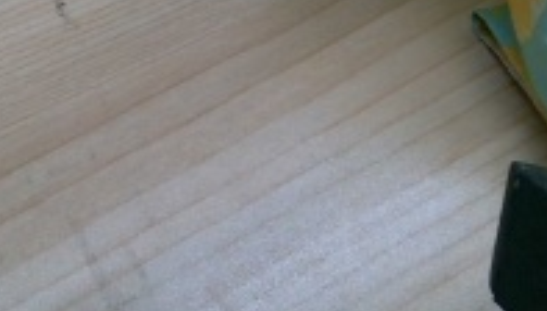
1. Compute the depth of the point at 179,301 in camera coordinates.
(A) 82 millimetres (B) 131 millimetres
B
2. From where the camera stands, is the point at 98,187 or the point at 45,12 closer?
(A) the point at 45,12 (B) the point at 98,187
B
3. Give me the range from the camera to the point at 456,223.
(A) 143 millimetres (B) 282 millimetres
A
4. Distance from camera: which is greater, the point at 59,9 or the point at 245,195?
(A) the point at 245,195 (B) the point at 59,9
B
